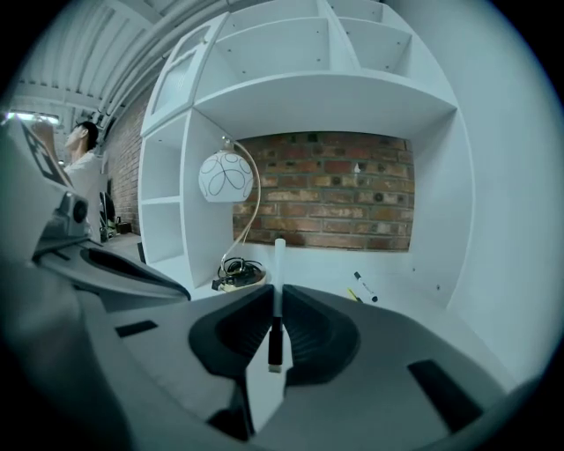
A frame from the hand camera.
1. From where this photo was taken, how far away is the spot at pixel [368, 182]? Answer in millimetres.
Approx. 449 mm.
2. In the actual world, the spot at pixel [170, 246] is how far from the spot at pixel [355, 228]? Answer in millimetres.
Approx. 778 mm.
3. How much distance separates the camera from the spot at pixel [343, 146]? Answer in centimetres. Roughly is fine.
Approx. 46 cm.
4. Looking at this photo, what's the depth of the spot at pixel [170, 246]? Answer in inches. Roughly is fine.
Approx. 19 in.
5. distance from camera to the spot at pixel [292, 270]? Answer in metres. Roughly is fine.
Approx. 0.46 m.
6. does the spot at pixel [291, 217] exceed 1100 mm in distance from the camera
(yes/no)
No.
